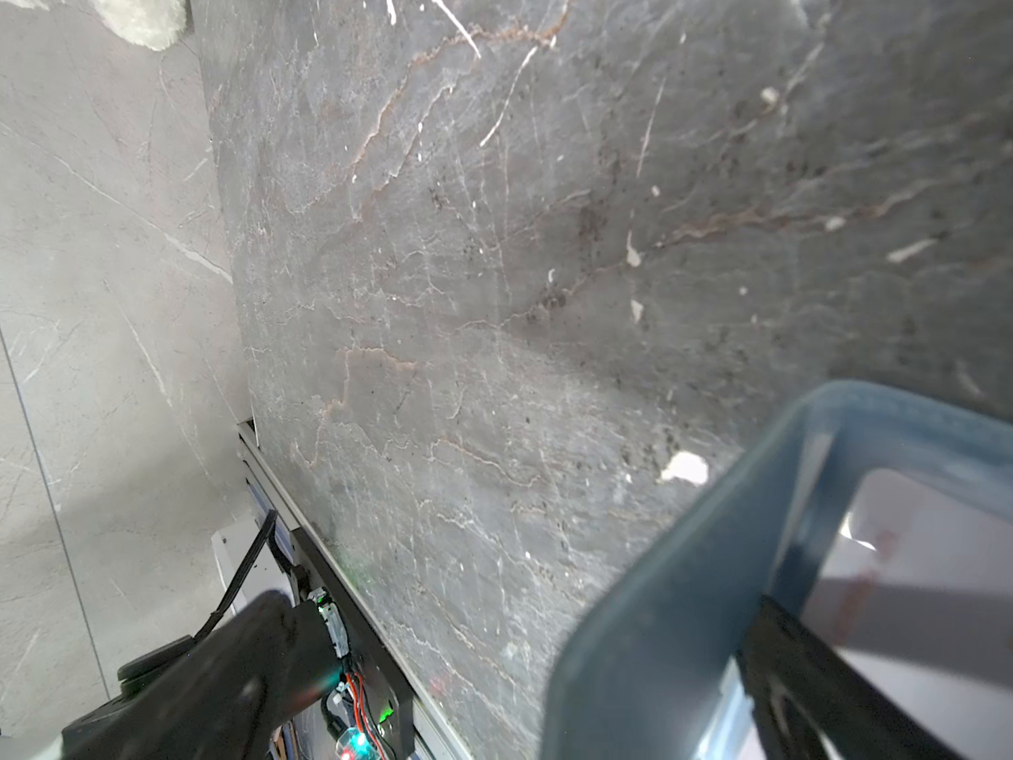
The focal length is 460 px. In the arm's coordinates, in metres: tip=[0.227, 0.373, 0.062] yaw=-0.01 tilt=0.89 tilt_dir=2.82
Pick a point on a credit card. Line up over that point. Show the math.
Credit card: at (992, 601)
Going straight down, the gripper lands at: (643, 524)
Error right in the image ≈ 0.065 m
Error up in the image ≈ 0.018 m (measured parallel to the ground, though from here the point appears below the landing spot)
Image right, in the arm's axes = (cos(yaw), sin(yaw)) = (cos(-0.01), sin(-0.01)) = (1.000, -0.010)
Image up, in the arm's axes = (-sin(yaw), cos(yaw)) = (0.010, 1.000)
Move = error right * image right + error up * image up = 0.065 * (1.000, -0.010) + 0.018 * (0.010, 1.000) = (0.065, 0.017) m
Target = tip + move = (0.227, 0.373) + (0.065, 0.017) = (0.292, 0.390) m
Distance to move = sqrt(0.065^2 + 0.017^2) = 0.067 m
Lined up to begin with (within 0.02 m)? 0.067 >= 0.02, so no
